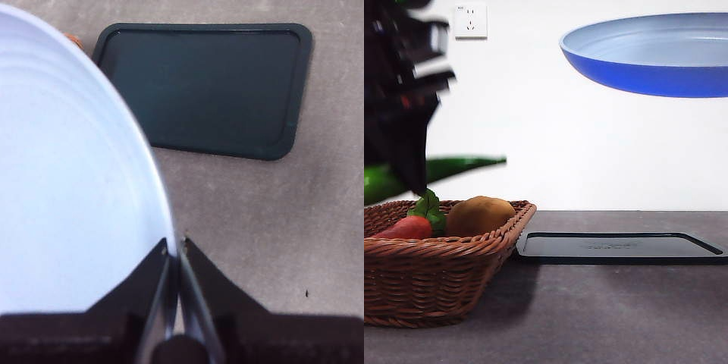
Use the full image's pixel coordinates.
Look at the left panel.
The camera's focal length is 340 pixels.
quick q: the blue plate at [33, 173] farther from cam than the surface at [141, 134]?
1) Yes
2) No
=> 1
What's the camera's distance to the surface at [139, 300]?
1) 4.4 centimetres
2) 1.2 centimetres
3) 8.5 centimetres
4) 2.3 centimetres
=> 3
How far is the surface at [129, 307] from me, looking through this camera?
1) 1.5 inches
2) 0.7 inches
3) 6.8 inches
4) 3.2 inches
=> 4
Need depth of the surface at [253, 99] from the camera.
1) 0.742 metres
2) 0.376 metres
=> 2
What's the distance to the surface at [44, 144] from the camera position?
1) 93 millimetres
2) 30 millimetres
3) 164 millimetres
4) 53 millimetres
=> 3
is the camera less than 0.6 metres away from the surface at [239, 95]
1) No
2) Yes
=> 2
